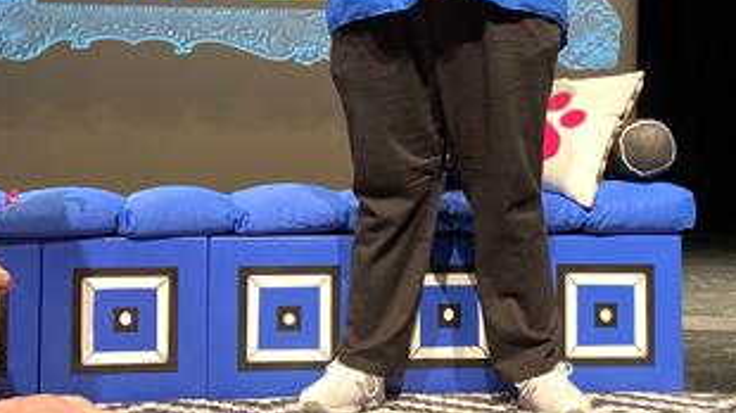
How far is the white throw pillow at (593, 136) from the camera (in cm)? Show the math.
Endpoints: (638, 70), (583, 207)
Physical span ≈ 30.7 cm
Span in pixels = √((638 - 583)² + (207 - 70)²) = 148 px
Focal length ≈ 1370 px
Depth = focal length · physical span / span in pixels = 1370 · 30.7 / 148 = 284.2 cm
